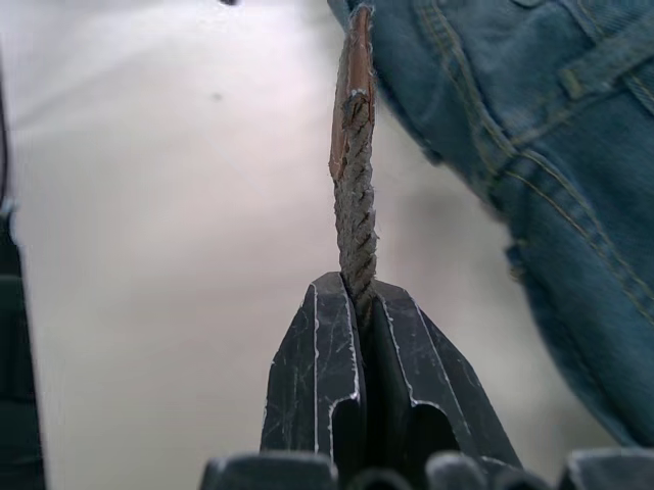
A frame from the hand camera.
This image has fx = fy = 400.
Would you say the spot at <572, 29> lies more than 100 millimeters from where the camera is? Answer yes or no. yes
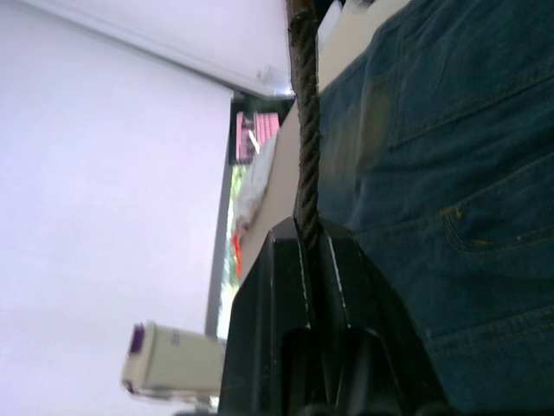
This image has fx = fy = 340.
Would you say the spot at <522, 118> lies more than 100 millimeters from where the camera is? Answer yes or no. yes
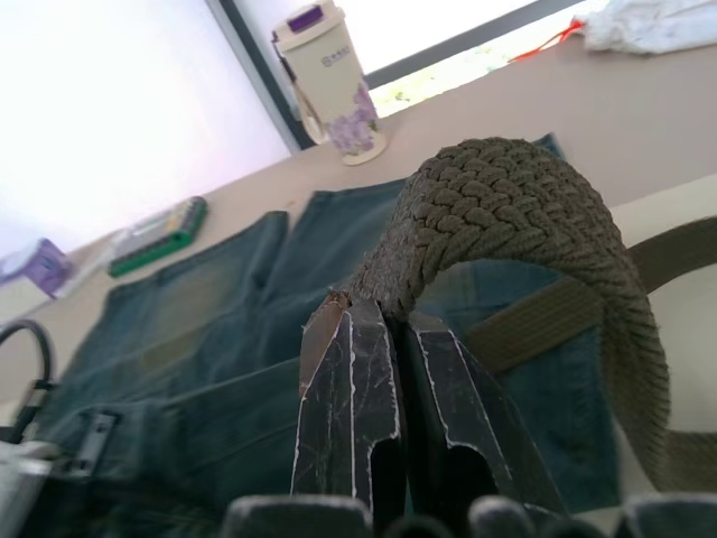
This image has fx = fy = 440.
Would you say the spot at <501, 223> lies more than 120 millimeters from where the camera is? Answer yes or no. no
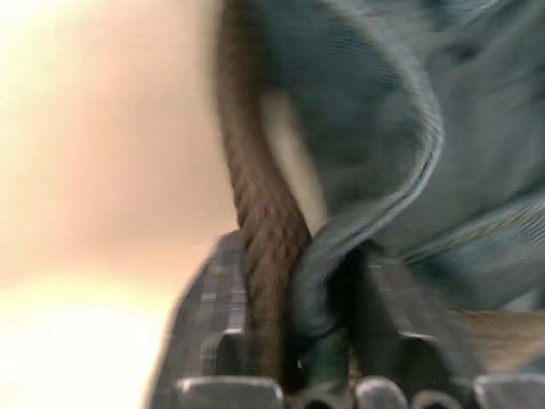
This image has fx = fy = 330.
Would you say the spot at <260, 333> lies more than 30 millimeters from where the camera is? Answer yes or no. yes
